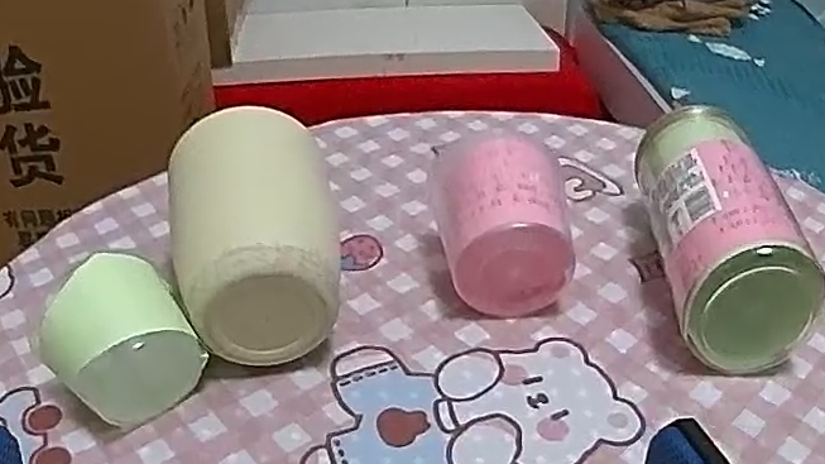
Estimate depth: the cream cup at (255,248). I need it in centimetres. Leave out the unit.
29.9
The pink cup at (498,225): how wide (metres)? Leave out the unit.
0.058
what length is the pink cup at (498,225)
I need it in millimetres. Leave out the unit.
88
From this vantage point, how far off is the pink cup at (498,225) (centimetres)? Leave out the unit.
32.8
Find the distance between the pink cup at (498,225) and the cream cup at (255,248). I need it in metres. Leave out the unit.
0.104
